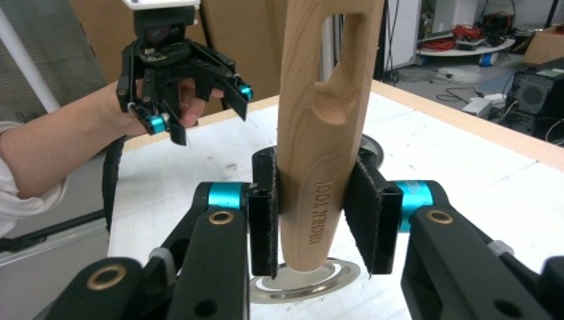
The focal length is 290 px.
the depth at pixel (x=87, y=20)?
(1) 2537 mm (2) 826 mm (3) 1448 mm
3
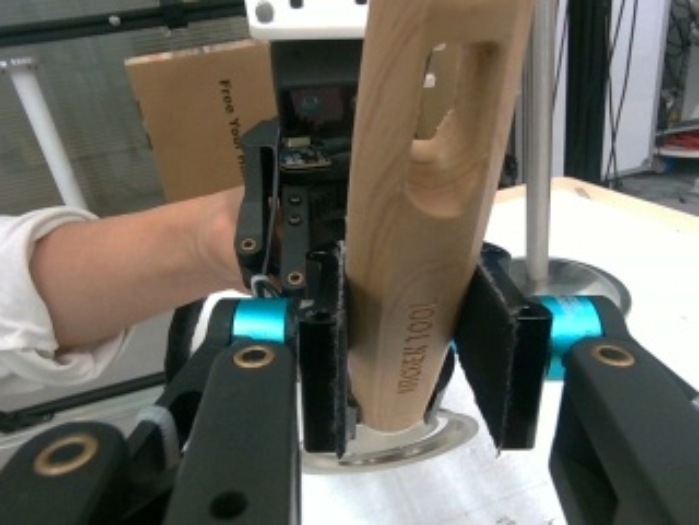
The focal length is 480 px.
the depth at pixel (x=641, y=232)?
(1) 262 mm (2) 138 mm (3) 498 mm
3
